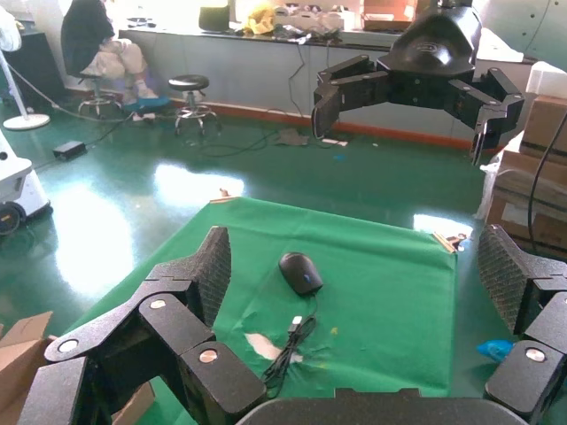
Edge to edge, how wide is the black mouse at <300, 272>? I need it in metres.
0.061 m.

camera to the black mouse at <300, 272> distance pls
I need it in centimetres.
69.8 cm.

